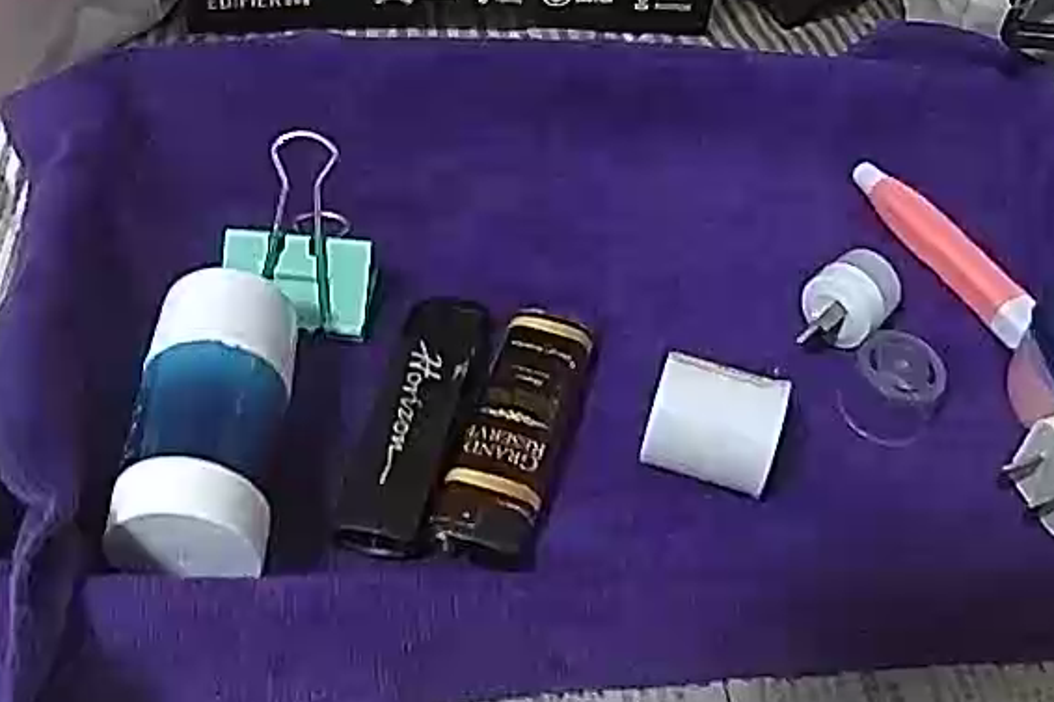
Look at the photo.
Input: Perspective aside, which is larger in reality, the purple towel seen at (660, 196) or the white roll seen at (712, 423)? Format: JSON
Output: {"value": "purple towel"}
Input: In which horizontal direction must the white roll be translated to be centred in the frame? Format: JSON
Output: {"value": "left"}
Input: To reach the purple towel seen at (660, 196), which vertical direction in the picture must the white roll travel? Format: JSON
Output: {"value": "up"}
